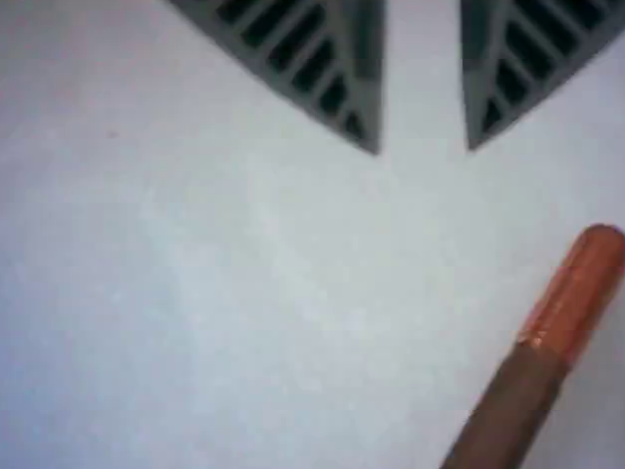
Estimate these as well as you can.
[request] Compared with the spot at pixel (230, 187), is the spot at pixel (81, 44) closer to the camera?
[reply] yes
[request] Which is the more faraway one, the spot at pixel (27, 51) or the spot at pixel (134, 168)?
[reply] spot at pixel (134, 168)
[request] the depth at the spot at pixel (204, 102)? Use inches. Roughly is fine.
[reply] 6
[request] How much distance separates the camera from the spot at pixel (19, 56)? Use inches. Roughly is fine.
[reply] 5
